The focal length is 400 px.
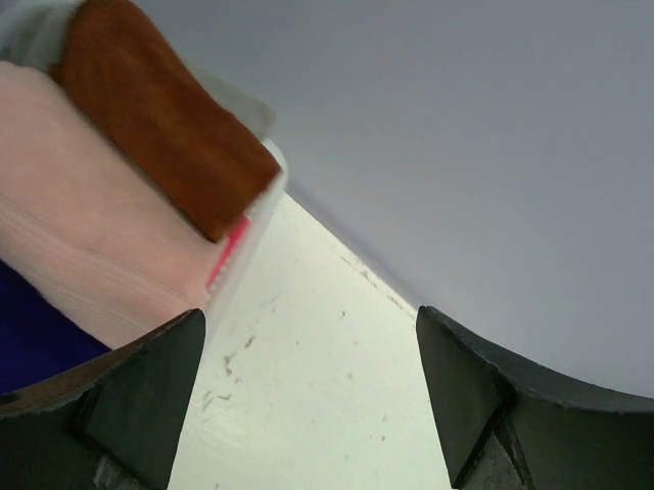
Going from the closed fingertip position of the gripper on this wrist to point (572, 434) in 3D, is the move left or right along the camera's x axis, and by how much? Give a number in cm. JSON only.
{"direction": "right", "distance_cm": 4.3}

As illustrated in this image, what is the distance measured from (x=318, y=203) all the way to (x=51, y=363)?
37.6 cm

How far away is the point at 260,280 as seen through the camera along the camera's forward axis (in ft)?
1.654

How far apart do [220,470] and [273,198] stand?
1.075ft

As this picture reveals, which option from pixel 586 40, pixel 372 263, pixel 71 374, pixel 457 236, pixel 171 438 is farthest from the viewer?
pixel 372 263

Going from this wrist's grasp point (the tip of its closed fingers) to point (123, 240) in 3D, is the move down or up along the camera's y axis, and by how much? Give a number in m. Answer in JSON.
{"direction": "up", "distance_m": 0.029}

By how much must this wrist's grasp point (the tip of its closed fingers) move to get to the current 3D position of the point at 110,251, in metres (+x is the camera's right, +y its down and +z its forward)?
(-0.119, -0.022, 0.078)

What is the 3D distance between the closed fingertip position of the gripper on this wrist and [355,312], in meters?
0.446

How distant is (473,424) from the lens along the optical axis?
0.096m

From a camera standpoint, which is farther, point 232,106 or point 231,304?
point 231,304

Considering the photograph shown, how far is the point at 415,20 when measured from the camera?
0.311 meters

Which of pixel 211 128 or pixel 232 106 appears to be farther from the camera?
pixel 232 106

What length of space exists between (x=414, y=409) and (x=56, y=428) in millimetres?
620

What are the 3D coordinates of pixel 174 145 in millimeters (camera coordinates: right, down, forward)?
(-98, -63, 244)

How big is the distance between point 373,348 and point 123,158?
44.3 cm

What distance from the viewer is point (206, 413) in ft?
1.411

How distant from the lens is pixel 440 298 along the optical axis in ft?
2.080

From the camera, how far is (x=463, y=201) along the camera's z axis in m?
0.447

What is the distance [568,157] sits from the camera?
1.146ft

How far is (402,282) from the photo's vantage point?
642mm

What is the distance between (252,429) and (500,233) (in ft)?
1.201

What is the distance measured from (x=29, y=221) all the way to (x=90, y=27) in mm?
117

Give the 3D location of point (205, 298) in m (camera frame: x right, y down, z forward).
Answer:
(-0.080, 0.031, 0.248)

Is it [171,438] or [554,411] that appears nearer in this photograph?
[554,411]

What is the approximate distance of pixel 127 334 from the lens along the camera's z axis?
0.782 feet

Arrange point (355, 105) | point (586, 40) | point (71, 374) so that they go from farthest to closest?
point (355, 105)
point (586, 40)
point (71, 374)

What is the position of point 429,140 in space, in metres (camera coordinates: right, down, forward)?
(0.096, -0.108, 0.398)
